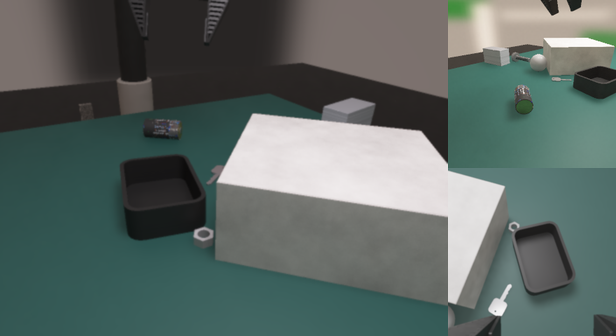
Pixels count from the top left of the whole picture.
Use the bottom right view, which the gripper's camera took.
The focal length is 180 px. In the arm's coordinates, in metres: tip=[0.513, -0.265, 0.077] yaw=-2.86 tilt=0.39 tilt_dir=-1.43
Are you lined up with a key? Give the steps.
Key: at (500, 303)
Spot straight below the gripper: (533, 323)
Error right in the image ≈ -0.059 m
Error up in the image ≈ 0.032 m
Image right, in the arm's axes = (cos(yaw), sin(yaw)) = (cos(-2.86), sin(-2.86)) = (-0.961, -0.278)
Image up, in the arm's axes = (-sin(yaw), cos(yaw)) = (0.278, -0.961)
Move = error right × image right + error up × image up = -0.059 × (-0.961, -0.278) + 0.032 × (0.278, -0.961) = (0.066, -0.014) m
New position = tip + move = (0.513, -0.265) + (0.066, -0.014) = (0.579, -0.279) m
Length of the move = √(0.066² + (-0.014)²) = 0.067 m
Lined up (within 0.02 m)? 0.067 ≥ 0.02, so no
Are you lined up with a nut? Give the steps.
Nut: at (512, 225)
Spot straight below the gripper: (533, 323)
Error right in the image ≈ -0.042 m
Error up in the image ≈ 0.183 m
Image right, in the arm's axes = (cos(yaw), sin(yaw)) = (cos(-2.86), sin(-2.86)) = (-0.961, -0.278)
Image up, in the arm's axes = (-sin(yaw), cos(yaw)) = (0.278, -0.961)
Move = error right × image right + error up × image up = -0.042 × (-0.961, -0.278) + 0.183 × (0.278, -0.961) = (0.091, -0.164) m
New position = tip + move = (0.513, -0.265) + (0.091, -0.164) = (0.604, -0.429) m
Length of the move = √(0.091² + (-0.164)²) = 0.188 m
Lined up (within 0.02 m)? 0.188 ≥ 0.02, so no
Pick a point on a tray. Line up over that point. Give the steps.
Tray: at (542, 257)
Spot straight below the gripper: (533, 323)
Error right in the image ≈ 0.017 m
Error up in the image ≈ 0.116 m
Image right, in the arm's axes = (cos(yaw), sin(yaw)) = (cos(-2.86), sin(-2.86)) = (-0.961, -0.278)
Image up, in the arm's axes = (-sin(yaw), cos(yaw)) = (0.278, -0.961)
Move = error right × image right + error up × image up = 0.017 × (-0.961, -0.278) + 0.116 × (0.278, -0.961) = (0.016, -0.116) m
New position = tip + move = (0.513, -0.265) + (0.016, -0.116) = (0.529, -0.381) m
Length of the move = √(0.016² + (-0.116)²) = 0.117 m
Lined up to begin with (within 0.02 m)? 0.117 ≥ 0.02, so no
